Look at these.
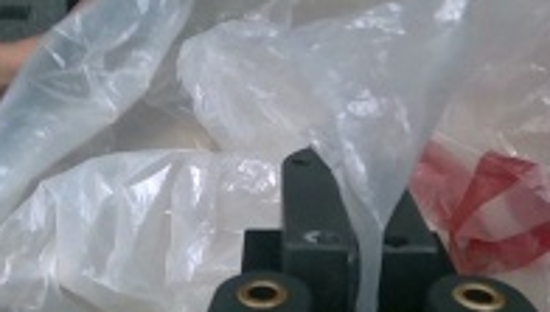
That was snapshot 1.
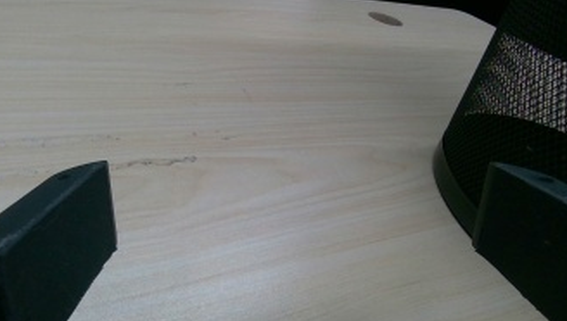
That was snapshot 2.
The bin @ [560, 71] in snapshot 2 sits 7 inches from the camera.
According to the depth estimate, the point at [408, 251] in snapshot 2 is 8 inches from the camera.
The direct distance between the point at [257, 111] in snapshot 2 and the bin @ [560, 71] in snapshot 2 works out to 7 inches.
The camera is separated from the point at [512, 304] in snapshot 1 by 3 inches.
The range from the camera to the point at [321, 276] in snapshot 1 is 3 inches.
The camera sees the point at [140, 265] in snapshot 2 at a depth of 6 inches.
